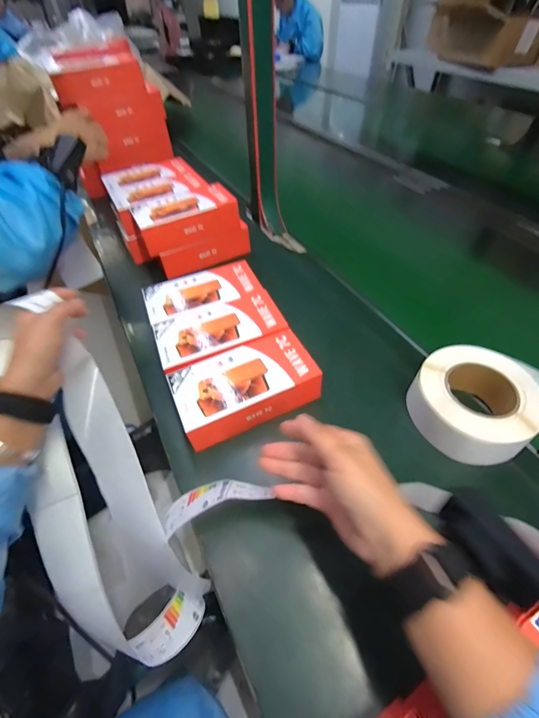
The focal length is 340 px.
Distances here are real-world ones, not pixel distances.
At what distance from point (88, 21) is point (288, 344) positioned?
5.340 feet

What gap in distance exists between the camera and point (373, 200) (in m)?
2.234

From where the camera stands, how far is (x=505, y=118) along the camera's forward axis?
1.990 metres

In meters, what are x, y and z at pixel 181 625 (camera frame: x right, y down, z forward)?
(-0.105, 0.316, 0.400)

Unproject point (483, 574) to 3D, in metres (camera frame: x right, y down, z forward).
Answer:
(0.124, 0.126, 0.196)

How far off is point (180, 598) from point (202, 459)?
174 millimetres

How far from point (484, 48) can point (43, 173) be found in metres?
2.452

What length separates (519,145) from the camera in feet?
3.458

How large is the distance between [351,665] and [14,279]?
0.566 metres

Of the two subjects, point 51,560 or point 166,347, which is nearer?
point 51,560

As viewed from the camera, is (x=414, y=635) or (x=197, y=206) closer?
(x=414, y=635)

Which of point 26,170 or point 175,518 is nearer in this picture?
point 175,518

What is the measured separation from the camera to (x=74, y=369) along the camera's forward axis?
1.290 feet

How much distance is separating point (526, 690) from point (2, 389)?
409 mm

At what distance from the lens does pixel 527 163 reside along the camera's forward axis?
1.065 metres

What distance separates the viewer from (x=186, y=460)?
0.424 metres

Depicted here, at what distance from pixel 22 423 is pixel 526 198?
237.1 cm

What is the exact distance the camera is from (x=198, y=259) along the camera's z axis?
662 millimetres

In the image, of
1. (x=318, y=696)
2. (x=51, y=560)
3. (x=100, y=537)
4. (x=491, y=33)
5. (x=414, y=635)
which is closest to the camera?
(x=414, y=635)

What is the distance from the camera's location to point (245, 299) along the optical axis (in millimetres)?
524

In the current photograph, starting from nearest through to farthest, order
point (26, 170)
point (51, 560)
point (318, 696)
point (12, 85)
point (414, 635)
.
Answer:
1. point (414, 635)
2. point (318, 696)
3. point (51, 560)
4. point (26, 170)
5. point (12, 85)

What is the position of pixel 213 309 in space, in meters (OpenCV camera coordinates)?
(-0.086, -0.075, 0.514)

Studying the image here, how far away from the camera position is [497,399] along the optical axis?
42.1cm
